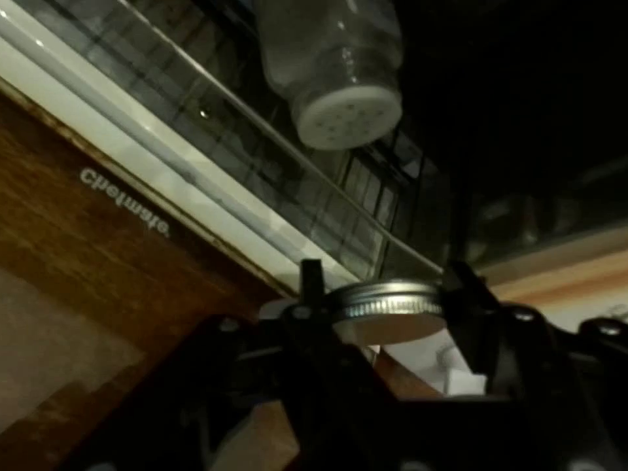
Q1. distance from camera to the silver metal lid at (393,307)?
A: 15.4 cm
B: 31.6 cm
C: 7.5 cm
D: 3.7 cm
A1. A

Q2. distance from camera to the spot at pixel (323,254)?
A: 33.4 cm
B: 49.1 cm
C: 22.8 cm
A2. C

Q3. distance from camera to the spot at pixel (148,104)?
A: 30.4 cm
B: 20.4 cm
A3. B

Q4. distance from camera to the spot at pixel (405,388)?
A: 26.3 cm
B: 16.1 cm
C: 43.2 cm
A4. A

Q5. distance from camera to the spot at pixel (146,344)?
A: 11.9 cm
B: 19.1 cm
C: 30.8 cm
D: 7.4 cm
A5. B

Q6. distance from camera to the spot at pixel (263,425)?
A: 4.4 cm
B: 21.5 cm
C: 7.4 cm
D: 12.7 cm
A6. B

